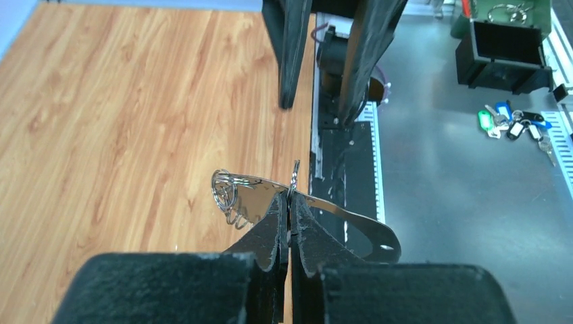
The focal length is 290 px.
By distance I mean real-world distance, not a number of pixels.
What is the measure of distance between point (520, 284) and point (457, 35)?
21.18 inches

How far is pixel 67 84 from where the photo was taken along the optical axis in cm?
62.4

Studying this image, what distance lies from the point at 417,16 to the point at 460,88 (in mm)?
235

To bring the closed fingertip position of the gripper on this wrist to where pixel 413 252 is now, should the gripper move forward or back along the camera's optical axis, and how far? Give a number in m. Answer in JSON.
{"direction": "forward", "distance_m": 0.324}

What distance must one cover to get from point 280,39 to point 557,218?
60.2 centimetres

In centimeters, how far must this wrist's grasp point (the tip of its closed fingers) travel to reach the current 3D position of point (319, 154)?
41.1

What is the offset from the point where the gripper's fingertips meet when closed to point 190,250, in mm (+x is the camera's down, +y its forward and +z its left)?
(123, 326, 163)

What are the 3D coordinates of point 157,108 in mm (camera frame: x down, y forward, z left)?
(-117, 598, 276)

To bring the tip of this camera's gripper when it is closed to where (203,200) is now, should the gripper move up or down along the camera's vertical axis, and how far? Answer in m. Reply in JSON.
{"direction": "down", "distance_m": 0.046}

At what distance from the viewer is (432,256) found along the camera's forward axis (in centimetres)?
47.0

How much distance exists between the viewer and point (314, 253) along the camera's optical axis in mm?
76

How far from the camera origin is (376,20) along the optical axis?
0.114 meters

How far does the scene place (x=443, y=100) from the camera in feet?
1.989

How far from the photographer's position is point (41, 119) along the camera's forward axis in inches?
23.00

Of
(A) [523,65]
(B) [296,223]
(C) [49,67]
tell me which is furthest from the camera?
(C) [49,67]

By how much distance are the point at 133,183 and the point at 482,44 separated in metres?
0.775

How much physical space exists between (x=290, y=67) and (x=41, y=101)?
0.721 meters

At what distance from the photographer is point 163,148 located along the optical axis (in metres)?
0.557

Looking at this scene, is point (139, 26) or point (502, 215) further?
point (139, 26)

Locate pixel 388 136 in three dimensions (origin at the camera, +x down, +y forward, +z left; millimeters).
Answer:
(-55, 567, -187)

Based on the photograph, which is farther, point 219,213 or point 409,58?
point 409,58

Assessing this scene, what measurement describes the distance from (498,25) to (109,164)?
0.825 meters

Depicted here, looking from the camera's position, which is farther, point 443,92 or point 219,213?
point 443,92

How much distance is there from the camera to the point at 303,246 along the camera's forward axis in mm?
82

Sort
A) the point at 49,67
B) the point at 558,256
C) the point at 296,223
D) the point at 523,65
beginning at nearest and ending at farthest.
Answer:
the point at 296,223, the point at 558,256, the point at 523,65, the point at 49,67

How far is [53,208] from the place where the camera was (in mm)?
505

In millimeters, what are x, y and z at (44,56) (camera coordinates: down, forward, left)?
(-248, 659, 563)
